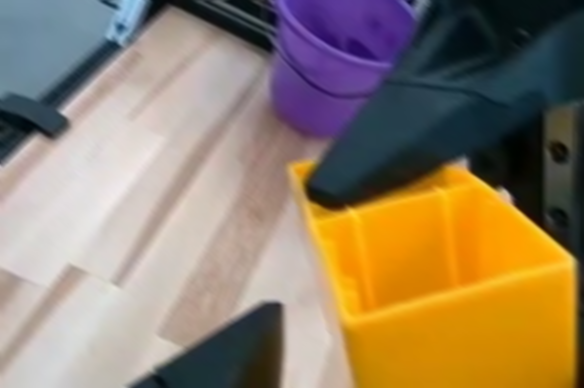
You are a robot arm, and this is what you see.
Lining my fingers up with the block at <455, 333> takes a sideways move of 0.3 cm to the right.
